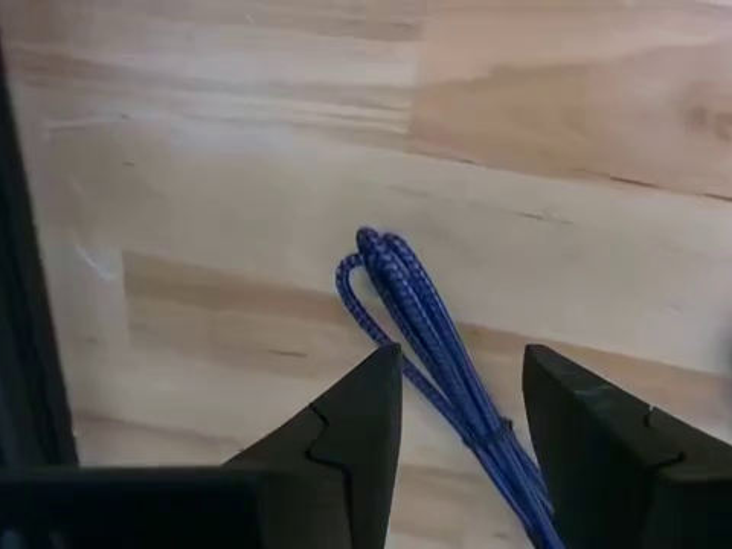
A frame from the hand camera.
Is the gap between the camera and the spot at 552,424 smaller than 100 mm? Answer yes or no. yes
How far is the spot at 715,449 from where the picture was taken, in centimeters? about 5.7 cm
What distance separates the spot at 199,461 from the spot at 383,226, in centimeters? about 12.5 cm
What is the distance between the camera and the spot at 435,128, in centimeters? about 12.1 cm
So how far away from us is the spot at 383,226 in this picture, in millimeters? about 136 mm
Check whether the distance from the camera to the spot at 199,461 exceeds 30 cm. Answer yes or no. no
